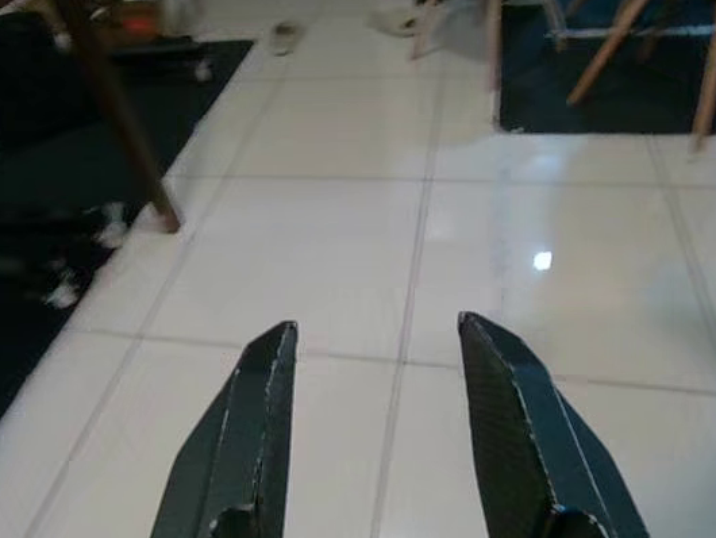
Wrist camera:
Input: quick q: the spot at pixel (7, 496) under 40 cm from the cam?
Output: No.
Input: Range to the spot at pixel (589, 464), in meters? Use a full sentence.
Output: The spot at pixel (589, 464) sits 0.073 m from the camera.
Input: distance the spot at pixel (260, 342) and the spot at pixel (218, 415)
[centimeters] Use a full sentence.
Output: The spot at pixel (218, 415) lies at a distance from the spot at pixel (260, 342) of about 2.0 cm.
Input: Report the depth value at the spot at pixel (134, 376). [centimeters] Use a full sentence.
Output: The spot at pixel (134, 376) appears at a camera distance of 101.3 cm.
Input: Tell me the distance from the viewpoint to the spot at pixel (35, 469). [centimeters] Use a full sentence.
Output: The distance between the lens and the spot at pixel (35, 469) is 90.7 cm.
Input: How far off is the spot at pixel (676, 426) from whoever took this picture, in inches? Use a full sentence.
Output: Looking through the camera, the spot at pixel (676, 426) is about 34.6 in away.
